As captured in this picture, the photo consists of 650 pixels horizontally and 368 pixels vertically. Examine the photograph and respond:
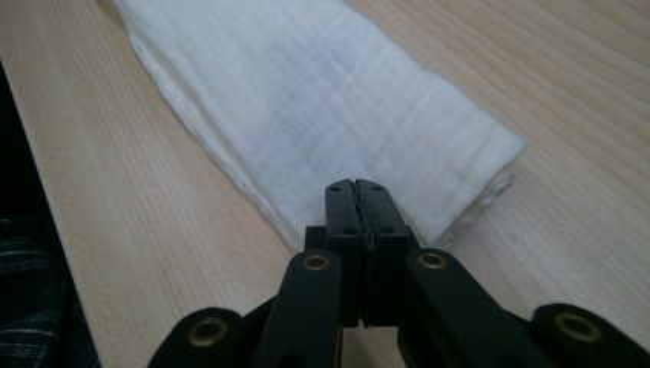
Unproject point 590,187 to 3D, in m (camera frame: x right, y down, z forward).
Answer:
(0.090, 0.001, 0.112)

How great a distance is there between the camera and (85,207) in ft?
0.435

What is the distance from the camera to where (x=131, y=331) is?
11.2 cm

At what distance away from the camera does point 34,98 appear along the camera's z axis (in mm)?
159

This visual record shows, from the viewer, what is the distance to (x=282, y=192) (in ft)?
0.337

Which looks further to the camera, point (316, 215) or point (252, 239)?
point (252, 239)

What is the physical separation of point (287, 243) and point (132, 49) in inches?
5.17

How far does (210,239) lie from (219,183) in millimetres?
22

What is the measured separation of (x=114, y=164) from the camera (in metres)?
0.139

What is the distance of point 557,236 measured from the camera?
4.22 inches

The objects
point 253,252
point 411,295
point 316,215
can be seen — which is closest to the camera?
point 411,295

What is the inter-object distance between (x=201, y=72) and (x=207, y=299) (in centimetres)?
9.1

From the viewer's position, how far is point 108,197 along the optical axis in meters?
0.133

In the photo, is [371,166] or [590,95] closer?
[371,166]

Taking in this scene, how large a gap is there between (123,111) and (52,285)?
11.6 cm

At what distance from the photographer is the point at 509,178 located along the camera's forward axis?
115 millimetres

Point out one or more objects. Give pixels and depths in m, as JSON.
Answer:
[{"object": "cloth", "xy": [322, 98], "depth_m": 0.114}]

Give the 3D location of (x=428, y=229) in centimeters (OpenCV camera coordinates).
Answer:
(2.8, 1.2, 9.1)
